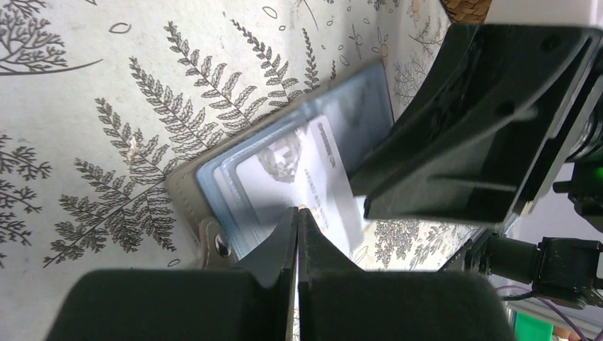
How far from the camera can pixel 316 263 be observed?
0.08m

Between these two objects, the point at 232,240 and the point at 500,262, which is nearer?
the point at 232,240

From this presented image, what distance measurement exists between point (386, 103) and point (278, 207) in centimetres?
12.1

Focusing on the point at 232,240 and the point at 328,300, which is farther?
the point at 232,240

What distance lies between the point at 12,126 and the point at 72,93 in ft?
0.06

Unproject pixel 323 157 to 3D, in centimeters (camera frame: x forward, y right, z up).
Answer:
(16.5, 1.1, 0.9)

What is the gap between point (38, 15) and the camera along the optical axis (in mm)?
85

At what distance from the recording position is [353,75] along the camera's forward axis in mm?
193

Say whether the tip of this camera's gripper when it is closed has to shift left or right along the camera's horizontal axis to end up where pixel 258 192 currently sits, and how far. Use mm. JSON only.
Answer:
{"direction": "left", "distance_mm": 18}

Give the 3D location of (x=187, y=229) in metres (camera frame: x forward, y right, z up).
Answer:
(0.125, -0.048, -0.023)

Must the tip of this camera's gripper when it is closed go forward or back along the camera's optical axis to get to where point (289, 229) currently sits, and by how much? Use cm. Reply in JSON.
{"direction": "back", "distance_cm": 4.0}

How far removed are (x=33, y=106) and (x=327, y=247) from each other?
95 mm

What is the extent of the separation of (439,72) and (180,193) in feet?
0.51

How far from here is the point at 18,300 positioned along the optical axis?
0.09 m

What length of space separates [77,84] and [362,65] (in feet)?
0.52

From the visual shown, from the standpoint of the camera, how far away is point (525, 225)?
2.357 ft

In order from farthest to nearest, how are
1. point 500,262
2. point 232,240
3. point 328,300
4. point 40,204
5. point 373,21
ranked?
point 500,262, point 373,21, point 232,240, point 40,204, point 328,300

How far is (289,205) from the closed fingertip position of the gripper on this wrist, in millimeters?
6

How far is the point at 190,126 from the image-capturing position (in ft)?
0.40

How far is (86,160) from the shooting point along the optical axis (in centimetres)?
9.7

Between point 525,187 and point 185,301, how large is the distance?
193 millimetres

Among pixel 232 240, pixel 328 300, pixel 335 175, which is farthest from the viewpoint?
pixel 335 175

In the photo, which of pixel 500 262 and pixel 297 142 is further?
pixel 500 262

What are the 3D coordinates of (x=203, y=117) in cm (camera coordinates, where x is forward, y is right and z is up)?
(12.4, -4.1, 2.3)

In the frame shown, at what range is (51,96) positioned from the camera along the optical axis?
89mm

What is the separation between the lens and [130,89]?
0.10 m

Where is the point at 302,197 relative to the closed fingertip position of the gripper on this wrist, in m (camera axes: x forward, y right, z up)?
(0.007, 0.002, 0.007)
